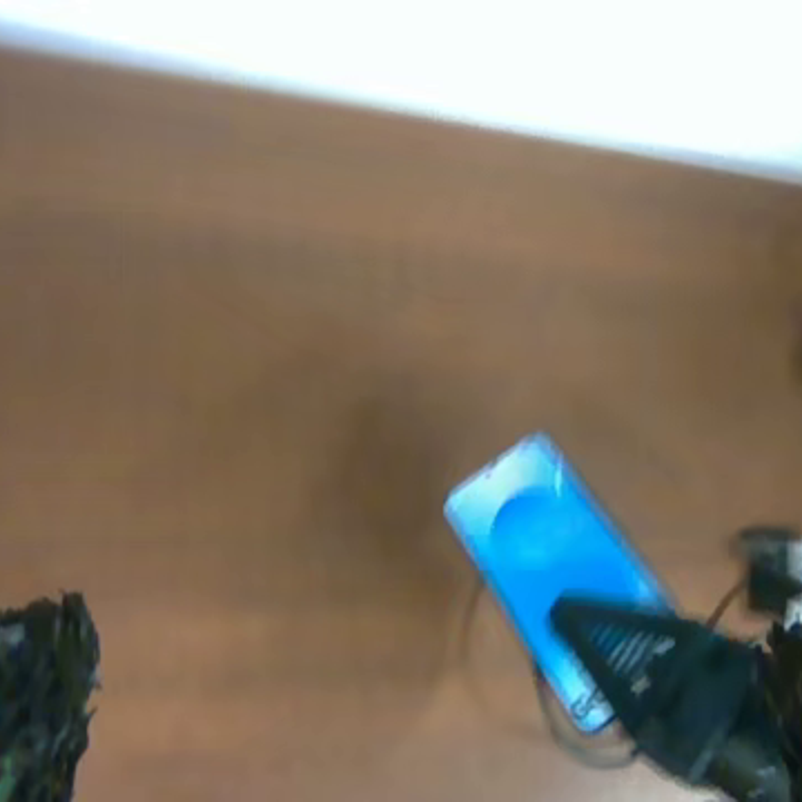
<question>How far does the phone sit to either side of the jaws?</question>
<answer>right by 5.6 cm</answer>
<question>How far in front of the tool tip does the phone sit along the approach axis, ignoring sideways offset?</question>
<answer>25.5 cm</answer>
